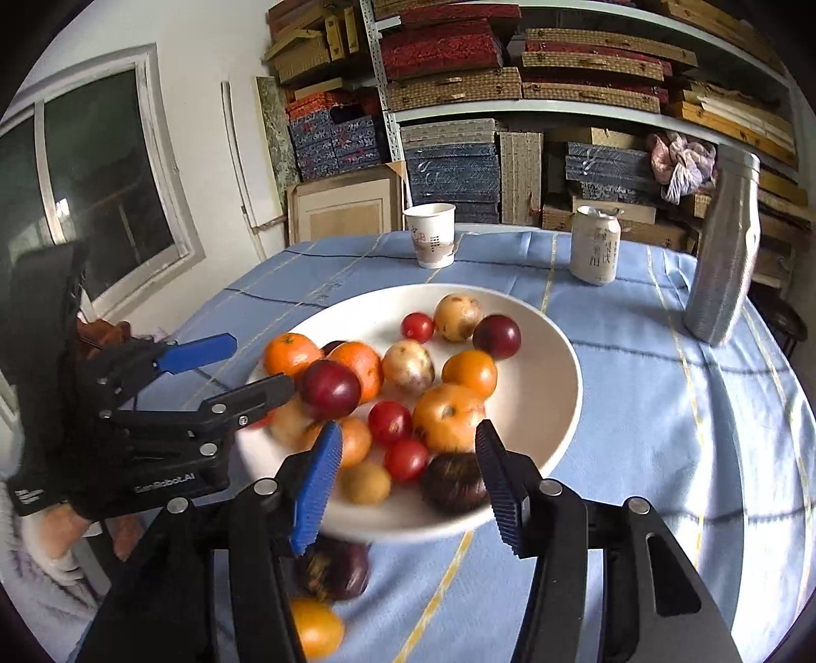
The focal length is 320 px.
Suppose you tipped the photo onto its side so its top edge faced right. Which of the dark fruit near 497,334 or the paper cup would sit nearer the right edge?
The paper cup
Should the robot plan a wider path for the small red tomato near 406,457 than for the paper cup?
No
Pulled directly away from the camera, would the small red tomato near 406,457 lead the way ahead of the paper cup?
No
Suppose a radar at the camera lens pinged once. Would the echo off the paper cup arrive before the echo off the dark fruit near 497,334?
No
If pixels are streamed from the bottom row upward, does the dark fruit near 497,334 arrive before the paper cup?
Yes
